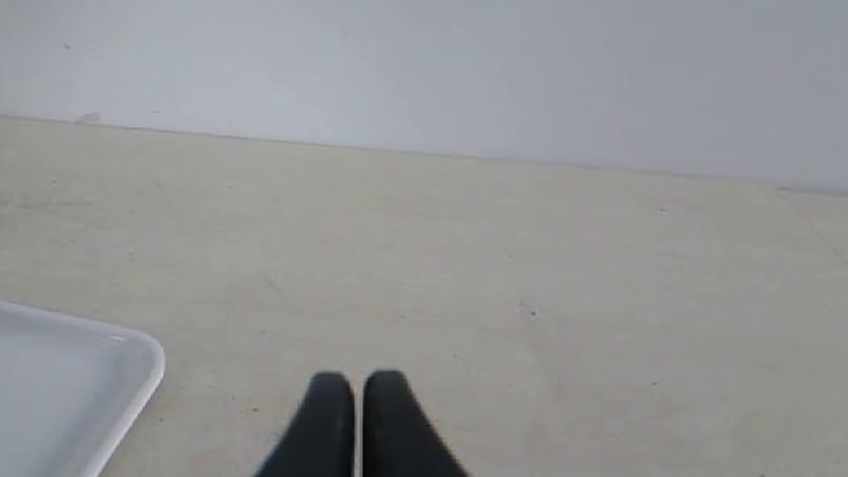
Does dragging the white tray at x=33, y=392 leftward take it away from the middle of the image?
=> Yes
Does dragging the white tray at x=33, y=392 leftward take it away from the middle of the image?
=> Yes
